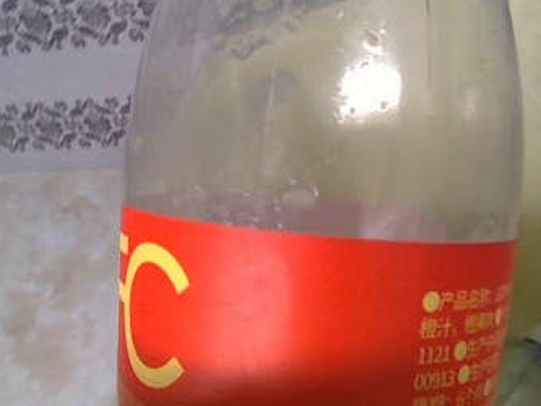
Pixel [514, 124] is how far from the camera? 8cm
I need to know: is pixel [249, 39] nearer the camera than pixel [57, 247] is? (yes/no) yes
In three-dimensional space, how far apart are pixel [514, 124] and pixel [322, 250]? 3cm
I want to know how far pixel [108, 377] is from the camera. 58cm
